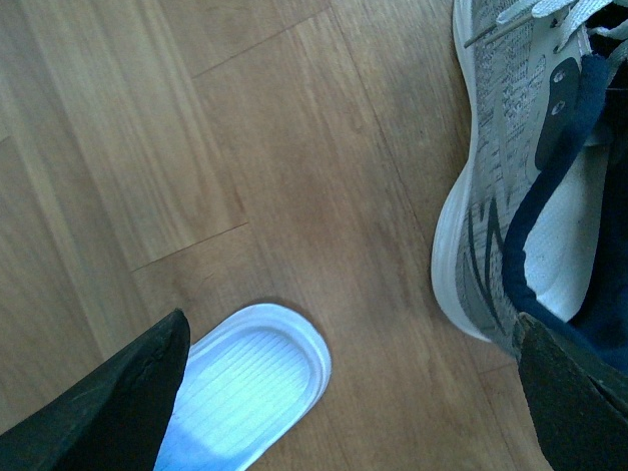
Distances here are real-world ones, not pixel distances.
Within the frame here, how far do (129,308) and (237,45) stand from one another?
20.4 centimetres

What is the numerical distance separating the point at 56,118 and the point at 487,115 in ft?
0.978

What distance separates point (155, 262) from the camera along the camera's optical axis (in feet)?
0.955

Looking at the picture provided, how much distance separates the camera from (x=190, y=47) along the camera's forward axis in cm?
27.0

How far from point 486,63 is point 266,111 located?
133 mm

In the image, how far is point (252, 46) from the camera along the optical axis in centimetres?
26.2

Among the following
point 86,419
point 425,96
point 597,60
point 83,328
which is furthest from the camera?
point 83,328

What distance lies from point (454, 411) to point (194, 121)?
0.855 feet

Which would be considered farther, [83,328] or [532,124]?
[83,328]

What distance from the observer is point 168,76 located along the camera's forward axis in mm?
275

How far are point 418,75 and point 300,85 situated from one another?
0.240 ft

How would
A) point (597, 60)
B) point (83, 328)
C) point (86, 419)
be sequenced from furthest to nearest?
point (83, 328)
point (597, 60)
point (86, 419)

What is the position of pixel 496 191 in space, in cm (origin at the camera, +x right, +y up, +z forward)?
(8.4, 2.0, 18.4)

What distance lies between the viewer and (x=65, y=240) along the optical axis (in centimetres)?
30.5

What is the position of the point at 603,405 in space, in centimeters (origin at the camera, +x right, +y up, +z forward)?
(5.1, -3.0, 7.0)

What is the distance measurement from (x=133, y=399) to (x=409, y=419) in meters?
0.235

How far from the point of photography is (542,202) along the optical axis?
154 millimetres

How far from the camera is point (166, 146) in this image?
28.0 cm

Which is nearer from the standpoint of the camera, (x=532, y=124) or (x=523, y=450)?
(x=532, y=124)

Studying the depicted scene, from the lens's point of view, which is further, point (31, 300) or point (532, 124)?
point (31, 300)

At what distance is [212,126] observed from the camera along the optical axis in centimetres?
27.2

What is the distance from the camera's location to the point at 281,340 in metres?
0.256

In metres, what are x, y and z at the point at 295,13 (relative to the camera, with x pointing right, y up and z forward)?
(-0.011, 0.141, 0.253)
